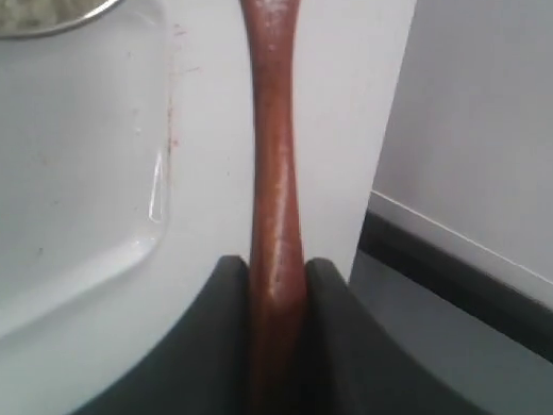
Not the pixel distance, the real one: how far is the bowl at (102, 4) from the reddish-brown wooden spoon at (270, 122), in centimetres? 13.3 centimetres
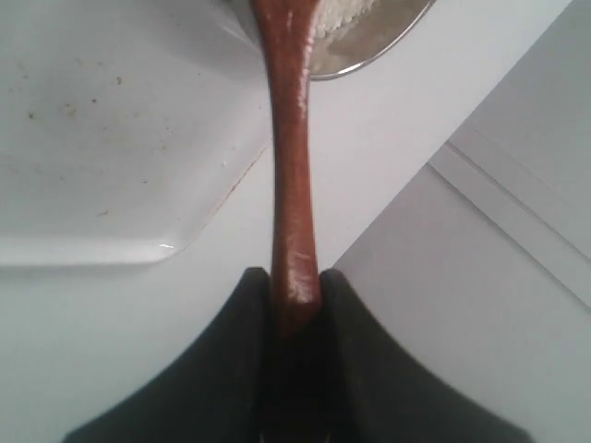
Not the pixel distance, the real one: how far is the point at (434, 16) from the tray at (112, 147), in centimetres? 27.8 centimetres
